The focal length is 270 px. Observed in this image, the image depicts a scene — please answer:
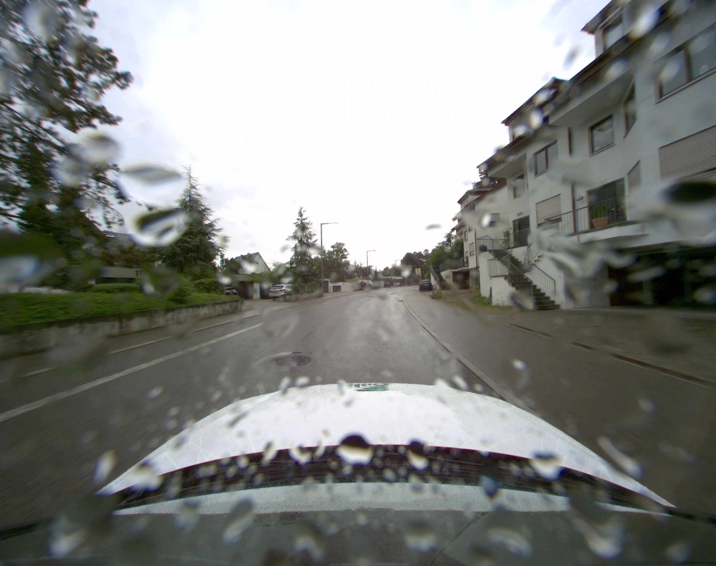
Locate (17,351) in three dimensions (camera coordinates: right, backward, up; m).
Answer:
(-7.10, -5.51, -1.43)

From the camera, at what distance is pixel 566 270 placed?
11734mm

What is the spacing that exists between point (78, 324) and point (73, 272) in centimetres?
367

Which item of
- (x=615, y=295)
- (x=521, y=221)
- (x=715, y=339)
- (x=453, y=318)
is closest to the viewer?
(x=715, y=339)

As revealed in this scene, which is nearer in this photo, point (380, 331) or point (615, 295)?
point (380, 331)

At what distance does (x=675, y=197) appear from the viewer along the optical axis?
26.8 ft

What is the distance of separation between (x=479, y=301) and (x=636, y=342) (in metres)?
11.5

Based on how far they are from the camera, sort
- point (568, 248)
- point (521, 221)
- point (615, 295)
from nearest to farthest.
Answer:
point (568, 248), point (615, 295), point (521, 221)

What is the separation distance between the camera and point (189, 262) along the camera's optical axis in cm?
2090

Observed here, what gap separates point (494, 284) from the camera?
568 inches

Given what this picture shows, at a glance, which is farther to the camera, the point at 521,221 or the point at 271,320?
the point at 521,221

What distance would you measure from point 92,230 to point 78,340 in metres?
3.89

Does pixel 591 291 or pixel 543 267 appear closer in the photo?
pixel 591 291

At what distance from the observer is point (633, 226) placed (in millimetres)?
9032

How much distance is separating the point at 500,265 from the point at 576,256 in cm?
436

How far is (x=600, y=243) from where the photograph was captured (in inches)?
404

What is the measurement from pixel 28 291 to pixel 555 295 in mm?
17940

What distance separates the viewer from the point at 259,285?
106 feet

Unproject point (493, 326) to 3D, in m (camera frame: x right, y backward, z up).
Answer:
(4.00, -8.22, -1.37)

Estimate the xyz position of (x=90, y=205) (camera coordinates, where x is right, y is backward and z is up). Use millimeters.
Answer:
(-8018, -7882, 2200)

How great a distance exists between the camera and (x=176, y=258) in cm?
1988

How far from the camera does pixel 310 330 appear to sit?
9.11 meters

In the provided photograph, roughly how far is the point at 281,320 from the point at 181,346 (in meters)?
4.72
